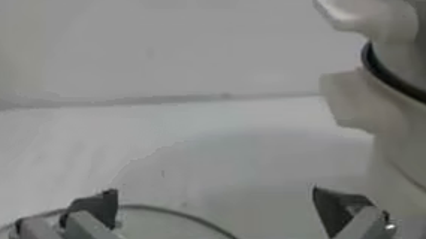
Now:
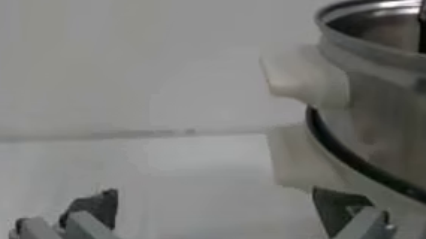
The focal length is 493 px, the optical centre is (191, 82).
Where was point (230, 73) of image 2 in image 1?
[266, 36]
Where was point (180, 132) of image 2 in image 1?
[214, 95]
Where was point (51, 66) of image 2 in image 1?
[86, 30]
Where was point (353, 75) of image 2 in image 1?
[418, 5]
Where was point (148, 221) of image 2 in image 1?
[191, 177]
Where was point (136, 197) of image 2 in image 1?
[177, 156]
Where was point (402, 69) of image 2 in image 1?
out of view
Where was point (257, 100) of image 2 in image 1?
[293, 63]
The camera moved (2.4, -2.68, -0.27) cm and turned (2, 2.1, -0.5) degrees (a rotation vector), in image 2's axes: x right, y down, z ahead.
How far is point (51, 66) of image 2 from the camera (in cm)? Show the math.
Same point in image 1: (86, 30)
Lens distortion: small
Corrected for the turn = (86, 30) rotated by (-2, -2.1, 0.5) degrees = (68, 46)
Shift in y = 46 - 66 = -20 px
Pixels from centre = 46 - 82 = -36 px
Depth = (focal length × move down - pixels from centre × move ahead) / shift = (493 × (-2.68) - (-36) × (-0.27)) / (-20) = (-1321.24 - 9.72) / (-20) = -1330.96 / (-20) = 66.5 cm
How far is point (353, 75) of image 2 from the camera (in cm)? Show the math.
Same point in image 1: (418, 5)
Lens distortion: small
Corrected for the turn = (418, 5) rotated by (-2, -2.1, 0.5) degrees = (396, 25)
Shift in y = 25 - 75 = -50 px
Pixels from centre = 25 - 82 = -57 px
Depth = (focal length × move down - pixels from centre × move ahead) / shift = (493 × (-2.68) - (-57) × (-0.27)) / (-50) = (-1321.24 - 15.39) / (-50) = -1336.63 / (-50) = 26.7 cm
